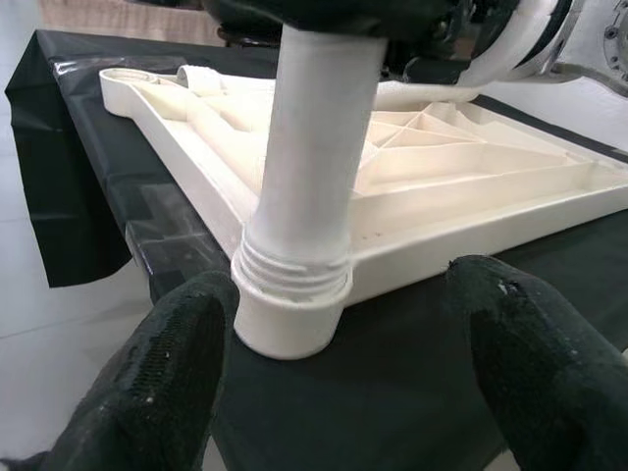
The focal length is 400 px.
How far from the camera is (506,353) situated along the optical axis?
0.237ft

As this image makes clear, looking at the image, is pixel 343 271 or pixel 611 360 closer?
pixel 611 360

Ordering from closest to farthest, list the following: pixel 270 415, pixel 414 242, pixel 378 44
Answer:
1. pixel 378 44
2. pixel 270 415
3. pixel 414 242

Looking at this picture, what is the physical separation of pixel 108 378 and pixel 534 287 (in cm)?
7.5

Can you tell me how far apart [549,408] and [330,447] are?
11.2cm

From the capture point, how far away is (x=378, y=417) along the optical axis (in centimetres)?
17.1

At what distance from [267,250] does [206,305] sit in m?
0.081

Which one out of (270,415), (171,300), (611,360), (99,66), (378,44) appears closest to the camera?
(611,360)

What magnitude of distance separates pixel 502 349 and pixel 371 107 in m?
0.092

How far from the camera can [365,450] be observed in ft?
0.515

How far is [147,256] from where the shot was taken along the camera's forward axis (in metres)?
0.222

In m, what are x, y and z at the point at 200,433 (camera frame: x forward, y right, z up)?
(0.073, -0.021, -0.037)

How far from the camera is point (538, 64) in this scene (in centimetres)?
17.1

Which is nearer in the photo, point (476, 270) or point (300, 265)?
point (476, 270)

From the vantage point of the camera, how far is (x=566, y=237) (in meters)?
0.336

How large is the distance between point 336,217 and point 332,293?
0.120 feet

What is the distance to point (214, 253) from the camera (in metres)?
0.233

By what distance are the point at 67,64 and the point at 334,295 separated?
448 mm

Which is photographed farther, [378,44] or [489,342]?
[378,44]

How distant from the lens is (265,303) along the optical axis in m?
0.166

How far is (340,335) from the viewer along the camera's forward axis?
20.3 centimetres

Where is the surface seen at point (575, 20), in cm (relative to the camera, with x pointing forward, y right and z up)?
(16.6, 11.1, 9.2)

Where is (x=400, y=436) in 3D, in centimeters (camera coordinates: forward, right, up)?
(16.6, 3.6, -8.4)
